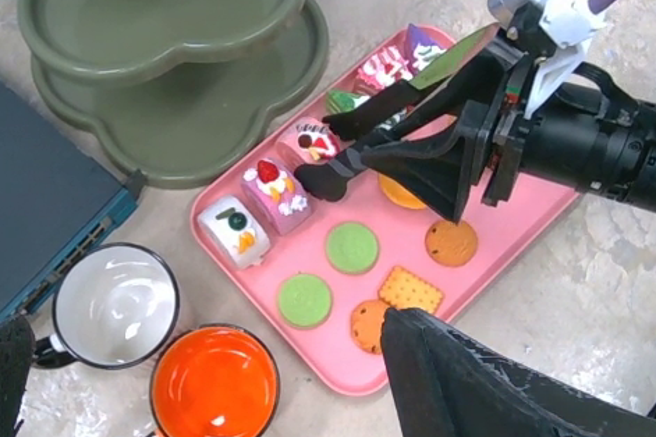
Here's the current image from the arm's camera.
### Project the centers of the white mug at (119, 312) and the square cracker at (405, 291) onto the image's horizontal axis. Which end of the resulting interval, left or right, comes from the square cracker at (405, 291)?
right

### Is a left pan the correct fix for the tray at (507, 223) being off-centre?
no

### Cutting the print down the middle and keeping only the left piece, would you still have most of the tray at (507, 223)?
no

